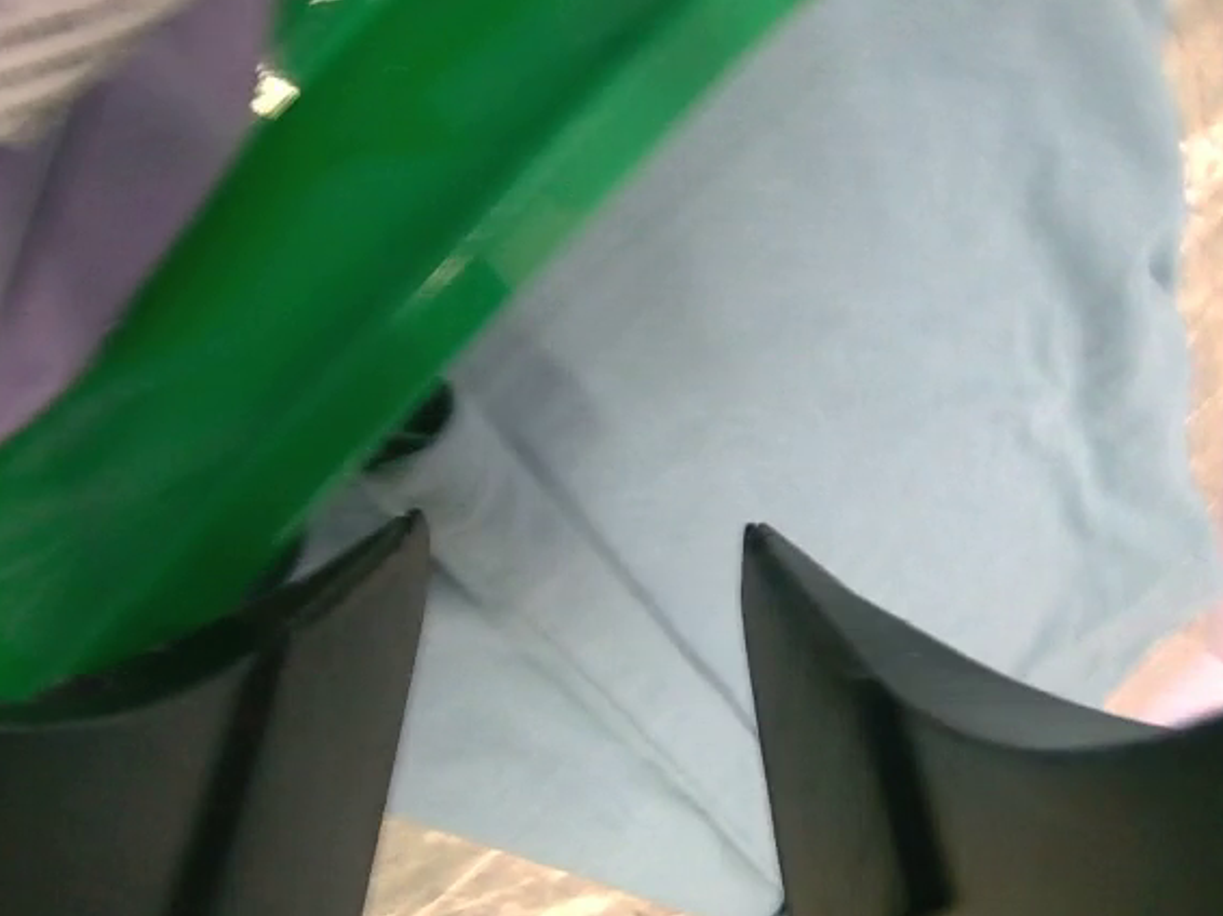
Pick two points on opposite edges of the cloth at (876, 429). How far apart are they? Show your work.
True size ≈ 33.4 cm
Edge pixels: (461, 832), (1178, 138)
Size in pixels = sqrt((1178 - 461)^2 + (832 - 138)^2) = 998 px
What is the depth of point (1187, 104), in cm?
28.7
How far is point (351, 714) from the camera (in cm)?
10.5
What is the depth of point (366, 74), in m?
0.124
